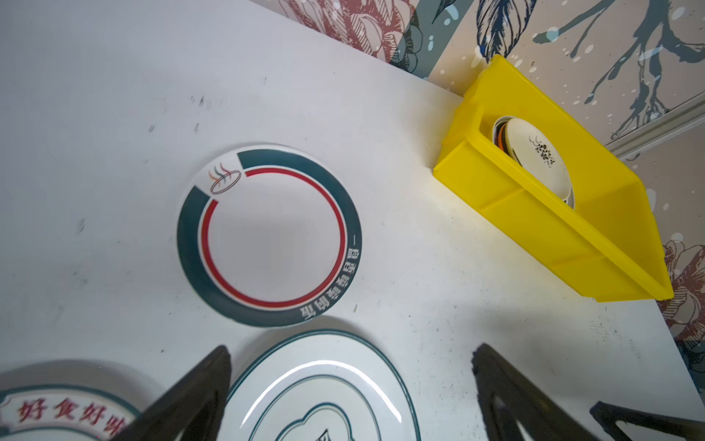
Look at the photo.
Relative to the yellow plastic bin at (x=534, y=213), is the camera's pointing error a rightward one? No.
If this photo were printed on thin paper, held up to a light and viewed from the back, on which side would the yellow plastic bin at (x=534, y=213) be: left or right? Left.
